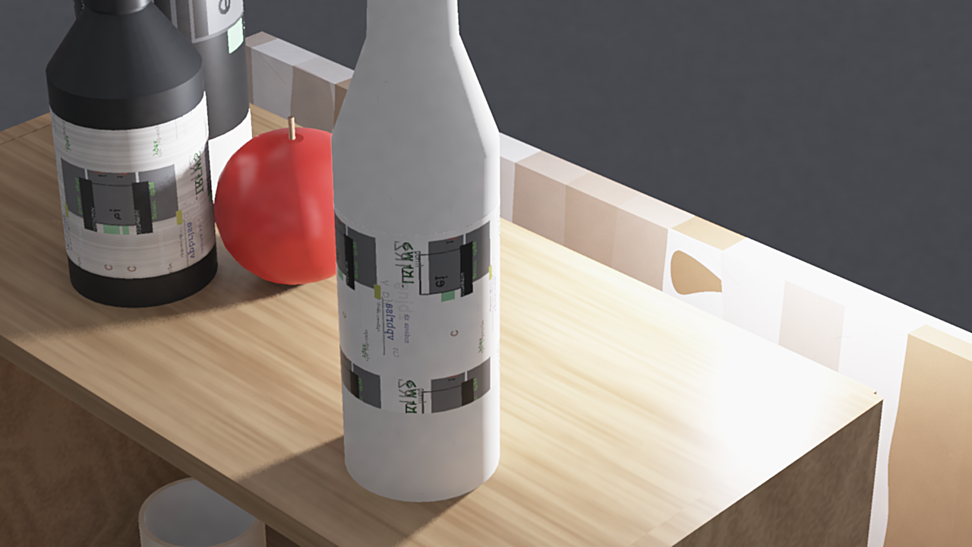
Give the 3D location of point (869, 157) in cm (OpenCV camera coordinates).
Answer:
(64.7, -19.5, 359.2)

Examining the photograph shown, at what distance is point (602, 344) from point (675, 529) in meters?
0.131

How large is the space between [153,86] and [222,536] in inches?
15.88

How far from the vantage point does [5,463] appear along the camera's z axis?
1.137m

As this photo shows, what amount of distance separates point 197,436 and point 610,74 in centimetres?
308.7

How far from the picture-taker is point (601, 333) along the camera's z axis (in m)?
0.905

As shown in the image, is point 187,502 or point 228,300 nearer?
point 228,300

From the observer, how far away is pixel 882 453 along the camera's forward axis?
40.46 inches

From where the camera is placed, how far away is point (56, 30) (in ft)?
13.309

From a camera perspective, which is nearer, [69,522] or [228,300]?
[228,300]

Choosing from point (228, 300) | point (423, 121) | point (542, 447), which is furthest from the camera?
point (228, 300)

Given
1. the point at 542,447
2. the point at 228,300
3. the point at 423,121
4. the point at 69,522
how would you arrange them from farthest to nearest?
the point at 69,522 > the point at 228,300 > the point at 542,447 > the point at 423,121

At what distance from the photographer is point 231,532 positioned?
3.962ft

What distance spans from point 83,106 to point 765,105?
2.973 metres

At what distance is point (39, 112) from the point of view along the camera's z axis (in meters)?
3.750

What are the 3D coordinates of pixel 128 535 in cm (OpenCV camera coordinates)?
(-20.6, 15.1, 122.7)

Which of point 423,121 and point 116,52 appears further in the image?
point 116,52

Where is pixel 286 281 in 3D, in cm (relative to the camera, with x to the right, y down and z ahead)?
(-8.6, 0.3, 92.4)

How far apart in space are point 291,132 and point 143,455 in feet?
1.171

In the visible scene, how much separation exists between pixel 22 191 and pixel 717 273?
342 millimetres

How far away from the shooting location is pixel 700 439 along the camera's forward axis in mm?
837

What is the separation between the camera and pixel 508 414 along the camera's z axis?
2.797 ft

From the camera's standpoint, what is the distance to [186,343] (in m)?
0.900
